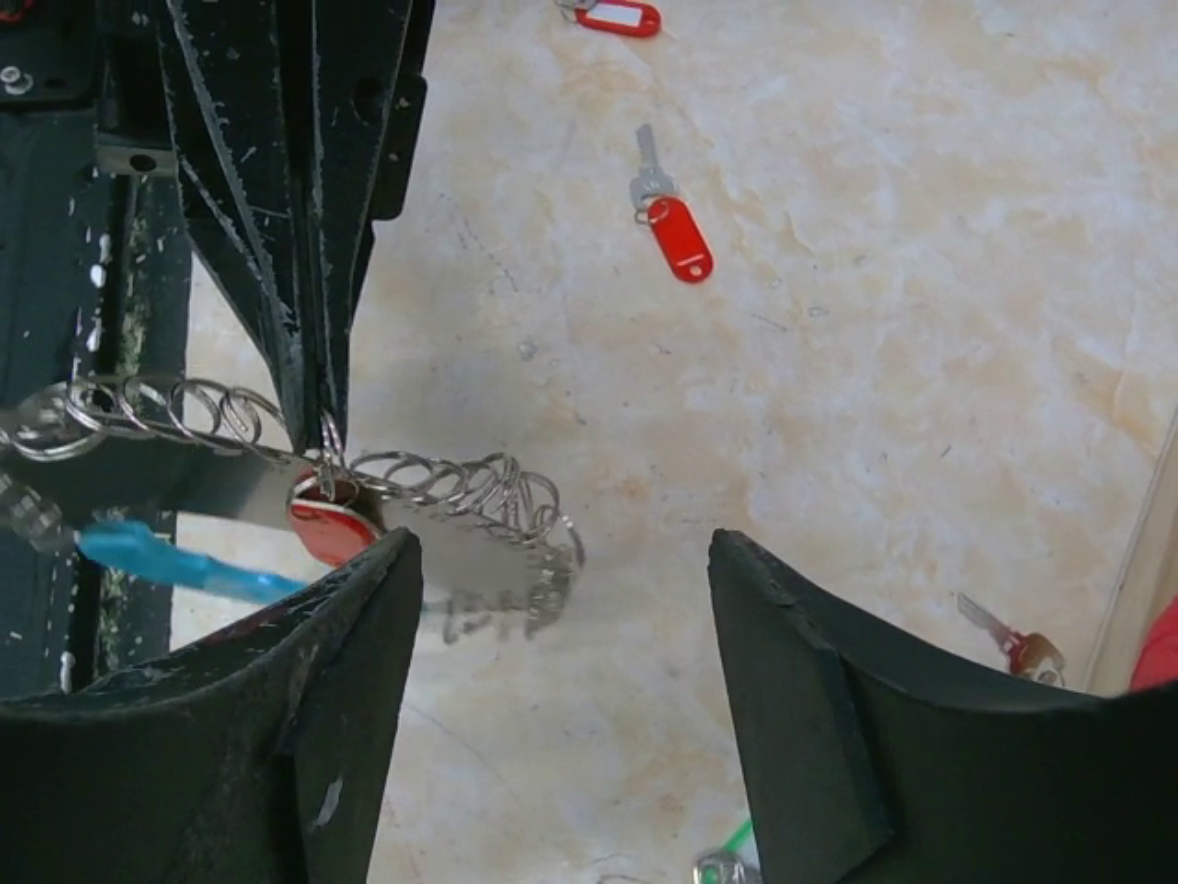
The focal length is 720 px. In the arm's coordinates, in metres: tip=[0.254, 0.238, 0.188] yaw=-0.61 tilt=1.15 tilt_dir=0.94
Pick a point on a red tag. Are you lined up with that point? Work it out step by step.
Red tag: at (681, 240)
Spot straight below the gripper: (555, 603)
Offset right in the picture: about 0.061 m
Offset up in the picture: about 0.179 m
Picture right, in the arm's axes = (cos(yaw), sin(yaw)) = (cos(-0.61), sin(-0.61)) = (0.820, -0.573)
Picture up, in the arm's axes = (-sin(yaw), cos(yaw)) = (0.573, 0.820)
Move = offset right * picture right + offset up * picture up = 0.061 * (0.820, -0.573) + 0.179 * (0.573, 0.820) = (0.153, 0.112) m
Target = tip + move = (0.254, 0.238) + (0.153, 0.112) = (0.407, 0.350) m
Distance to move = sqrt(0.153^2 + 0.112^2) = 0.190 m
Lined up (within 0.02 m)? 0.190 >= 0.02, so no
